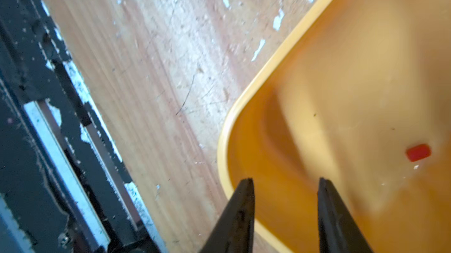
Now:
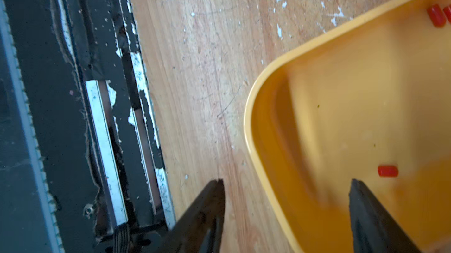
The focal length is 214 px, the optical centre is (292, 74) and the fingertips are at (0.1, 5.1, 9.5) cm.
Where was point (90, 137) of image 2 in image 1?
[44, 165]
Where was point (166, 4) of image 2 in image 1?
out of view
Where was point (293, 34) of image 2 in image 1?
[242, 0]
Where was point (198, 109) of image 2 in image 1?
[152, 111]
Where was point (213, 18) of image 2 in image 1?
[144, 1]
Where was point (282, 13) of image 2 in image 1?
out of view
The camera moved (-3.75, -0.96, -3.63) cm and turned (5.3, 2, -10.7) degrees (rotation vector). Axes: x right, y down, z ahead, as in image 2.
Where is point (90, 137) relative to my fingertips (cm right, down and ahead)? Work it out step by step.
Match in image 1: (44, 165)
Lens distortion: small
Without the rotation = (44, 165) rotated by (-5.3, -2, 10.7) degrees = (0, 141)
Disparity in x = 0 - 90 = -90 px
Pixels from centre = 0 - 292 = -292 px
Depth = (focal length * move right - pixels from centre * move ahead) / disparity = (214 * (-3.75) - (-292) * (-3.63)) / (-90) = (-802.5 - 1059.96) / (-90) = -1862.46 / (-90) = 20.7 cm
Right of the camera ~ -19.6 cm
Down from the camera ~ 5.8 cm
Offset = (right, down, depth) - fingertips = (-19.6, 5.8, 20.7) - (0.1, 5.1, 9.5) = (-19.7, 0.7, 11.2) cm
If I closed now, would that point be between the fingertips? no
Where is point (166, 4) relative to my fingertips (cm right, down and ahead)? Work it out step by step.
Match in image 1: out of view, so can't triangulate
Depth ~ 21.0 cm
Right of the camera ~ -12.3 cm
Down from the camera ~ -6.4 cm
Offset = (right, down, depth) - fingertips = (-12.3, -6.4, 21.0) - (0.1, 5.1, 9.5) = (-12.4, -11.5, 11.5) cm
If I closed now, would that point be between the fingertips? no
